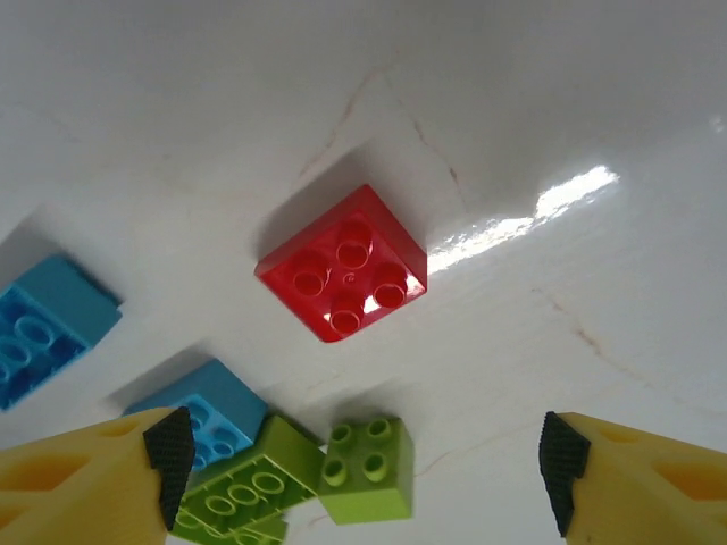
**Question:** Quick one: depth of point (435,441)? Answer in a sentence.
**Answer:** It's roughly 18.6 cm from the lens.

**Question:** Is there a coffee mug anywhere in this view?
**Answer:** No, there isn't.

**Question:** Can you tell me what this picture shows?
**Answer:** Red, blue and green toy building bricks lie on a shiny, pale surface with faint brownish veins, with yellow and black gripper fingers at the lower edges.

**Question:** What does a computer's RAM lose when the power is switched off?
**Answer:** The data stored in it.

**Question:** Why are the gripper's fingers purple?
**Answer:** The gripper's fingers aren't purple; they're yellow with black tips.

